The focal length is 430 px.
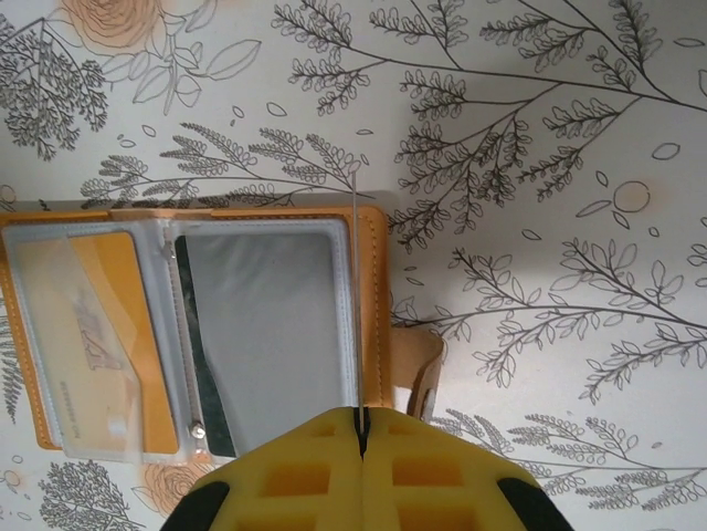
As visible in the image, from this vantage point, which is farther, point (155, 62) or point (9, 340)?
point (9, 340)

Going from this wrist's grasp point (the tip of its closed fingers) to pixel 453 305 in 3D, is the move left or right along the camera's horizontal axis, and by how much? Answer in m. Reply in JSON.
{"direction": "right", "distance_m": 0.030}

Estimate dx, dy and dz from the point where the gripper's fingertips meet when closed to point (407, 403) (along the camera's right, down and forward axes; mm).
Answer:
(16, 11, 51)

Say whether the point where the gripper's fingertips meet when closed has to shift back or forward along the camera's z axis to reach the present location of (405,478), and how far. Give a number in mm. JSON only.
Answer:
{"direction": "back", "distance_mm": 21}

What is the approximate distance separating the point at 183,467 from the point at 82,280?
0.089 m

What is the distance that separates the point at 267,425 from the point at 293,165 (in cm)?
9.1

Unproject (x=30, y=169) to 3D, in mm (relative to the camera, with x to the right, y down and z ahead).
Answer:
(-125, -36, 163)

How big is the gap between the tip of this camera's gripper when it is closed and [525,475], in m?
0.038

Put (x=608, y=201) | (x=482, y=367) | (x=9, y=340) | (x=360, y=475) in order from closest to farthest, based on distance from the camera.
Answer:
1. (x=360, y=475)
2. (x=608, y=201)
3. (x=482, y=367)
4. (x=9, y=340)

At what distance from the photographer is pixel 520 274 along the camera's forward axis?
13.1 cm

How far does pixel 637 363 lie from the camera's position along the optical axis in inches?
5.08

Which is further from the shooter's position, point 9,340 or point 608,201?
point 9,340

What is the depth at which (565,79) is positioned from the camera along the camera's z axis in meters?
0.115

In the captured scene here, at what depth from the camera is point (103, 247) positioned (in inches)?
5.91

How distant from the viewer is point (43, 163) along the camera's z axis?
16.1 centimetres

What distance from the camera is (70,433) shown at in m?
0.176

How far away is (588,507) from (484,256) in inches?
3.71

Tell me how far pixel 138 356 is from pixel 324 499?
4.87 inches

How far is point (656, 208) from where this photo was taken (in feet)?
0.386

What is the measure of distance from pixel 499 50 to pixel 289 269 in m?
0.088

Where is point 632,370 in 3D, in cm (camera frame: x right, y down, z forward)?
(8.4, 3.2, 13.0)

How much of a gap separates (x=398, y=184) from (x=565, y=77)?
0.053m

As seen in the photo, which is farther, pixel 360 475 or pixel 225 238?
pixel 225 238

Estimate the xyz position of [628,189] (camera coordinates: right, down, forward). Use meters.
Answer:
(0.075, -0.021, 0.118)

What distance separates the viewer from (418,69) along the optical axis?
0.404ft

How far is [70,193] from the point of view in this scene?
16.2cm

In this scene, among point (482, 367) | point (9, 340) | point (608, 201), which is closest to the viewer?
point (608, 201)
